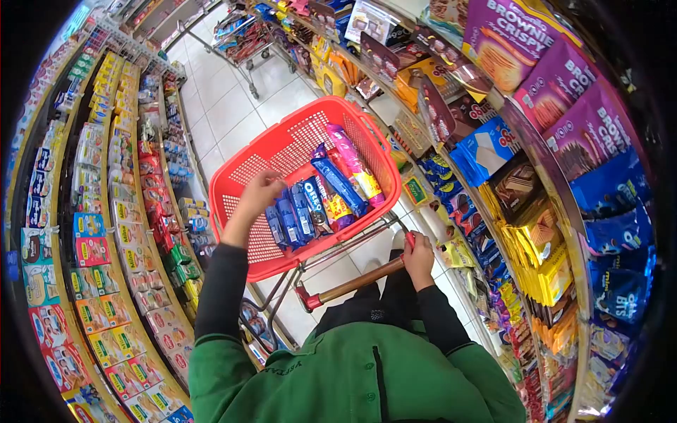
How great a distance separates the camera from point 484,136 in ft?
1.06

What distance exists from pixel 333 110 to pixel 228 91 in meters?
1.35

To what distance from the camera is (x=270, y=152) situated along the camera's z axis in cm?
49.7

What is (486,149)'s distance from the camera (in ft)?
1.06

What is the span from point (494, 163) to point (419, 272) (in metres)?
0.27

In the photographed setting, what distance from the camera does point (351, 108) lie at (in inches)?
15.73

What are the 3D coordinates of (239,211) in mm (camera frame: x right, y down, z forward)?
(-152, -4, 308)

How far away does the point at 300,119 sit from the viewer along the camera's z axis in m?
0.45

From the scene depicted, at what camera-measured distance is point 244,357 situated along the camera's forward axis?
228 mm

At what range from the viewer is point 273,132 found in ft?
1.47

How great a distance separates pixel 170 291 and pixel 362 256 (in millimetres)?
940

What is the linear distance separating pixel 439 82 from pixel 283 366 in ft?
2.02

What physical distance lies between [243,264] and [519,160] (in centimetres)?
55.5

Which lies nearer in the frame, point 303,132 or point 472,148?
point 472,148

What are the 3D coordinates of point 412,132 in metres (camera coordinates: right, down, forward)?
(0.224, -0.247, 0.596)

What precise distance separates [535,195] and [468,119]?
219 millimetres

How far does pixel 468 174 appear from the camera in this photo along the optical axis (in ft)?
1.23

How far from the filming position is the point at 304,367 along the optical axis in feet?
0.70

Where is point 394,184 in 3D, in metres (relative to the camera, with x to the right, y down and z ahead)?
(0.098, -0.053, 0.367)
